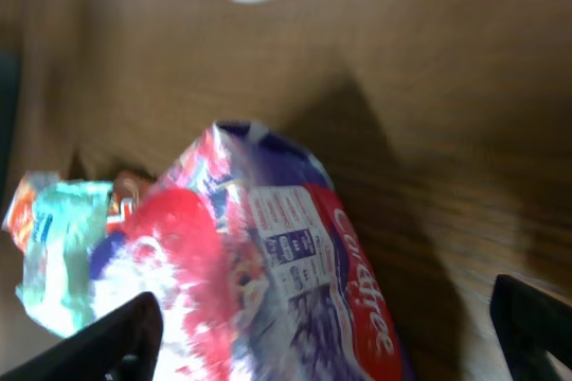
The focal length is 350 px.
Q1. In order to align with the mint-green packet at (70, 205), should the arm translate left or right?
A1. left

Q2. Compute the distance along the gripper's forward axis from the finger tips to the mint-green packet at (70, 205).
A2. 125 mm

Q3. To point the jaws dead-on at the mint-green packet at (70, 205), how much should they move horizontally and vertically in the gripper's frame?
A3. 161 mm to the left; 31 mm down

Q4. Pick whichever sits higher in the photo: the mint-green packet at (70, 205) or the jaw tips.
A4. the mint-green packet at (70, 205)

